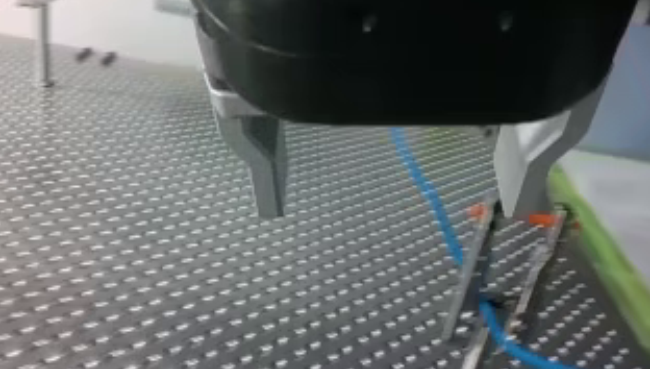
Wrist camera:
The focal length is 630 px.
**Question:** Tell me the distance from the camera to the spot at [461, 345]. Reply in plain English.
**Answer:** I'd estimate 0.413 meters.

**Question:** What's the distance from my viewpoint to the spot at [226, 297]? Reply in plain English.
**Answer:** The spot at [226, 297] sits about 0.414 meters away.

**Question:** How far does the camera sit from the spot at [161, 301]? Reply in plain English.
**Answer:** Looks like 0.399 meters.

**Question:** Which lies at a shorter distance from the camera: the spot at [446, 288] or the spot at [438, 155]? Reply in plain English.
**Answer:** I'd say the spot at [446, 288].

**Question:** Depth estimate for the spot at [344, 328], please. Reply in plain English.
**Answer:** 0.409 meters.

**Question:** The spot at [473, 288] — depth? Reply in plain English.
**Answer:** Maybe 0.232 meters.

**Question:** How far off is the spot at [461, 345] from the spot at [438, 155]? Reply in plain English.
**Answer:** Around 0.350 meters, point to point.

